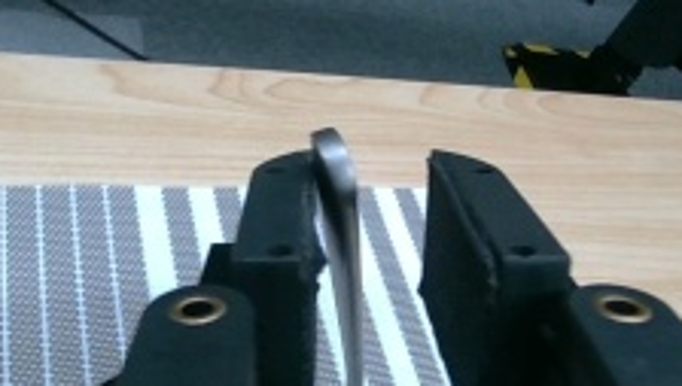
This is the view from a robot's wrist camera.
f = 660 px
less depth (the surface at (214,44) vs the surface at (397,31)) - The surface at (214,44).
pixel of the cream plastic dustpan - Not in this picture.
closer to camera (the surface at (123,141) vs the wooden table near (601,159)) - The surface at (123,141).
